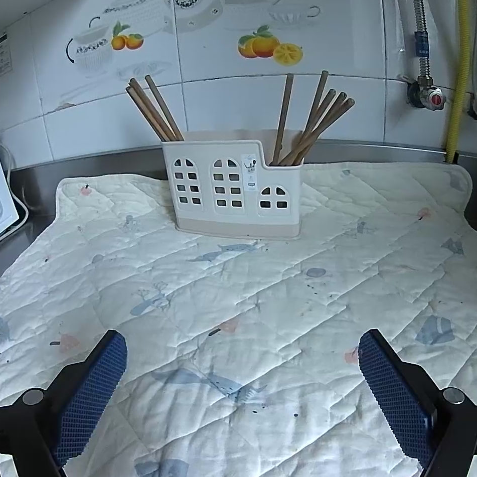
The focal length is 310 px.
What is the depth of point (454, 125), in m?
0.385
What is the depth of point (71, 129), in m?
0.524
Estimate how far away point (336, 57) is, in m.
0.389
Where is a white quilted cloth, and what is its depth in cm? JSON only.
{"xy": [242, 434], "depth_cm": 20.3}
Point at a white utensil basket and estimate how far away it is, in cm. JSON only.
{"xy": [225, 187], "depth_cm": 40.9}
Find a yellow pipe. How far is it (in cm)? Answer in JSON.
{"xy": [462, 96], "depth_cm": 35.2}
